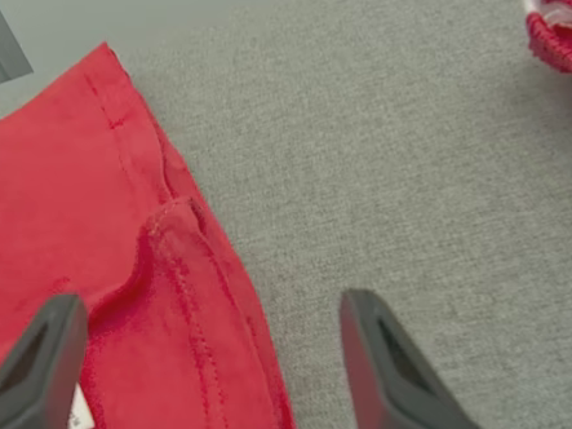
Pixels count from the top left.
[INFO] depth at the surface at <368, 87> (metres): 0.270
[INFO] depth at the surface at <307, 193> (metres): 0.228
[INFO] depth at the surface at <435, 65> (metres): 0.271
[INFO] depth at the surface at <324, 156> (metres): 0.242
[INFO] depth at the surface at <322, 332> (metres): 0.183
[INFO] depth at the surface at <300, 159> (metres): 0.244
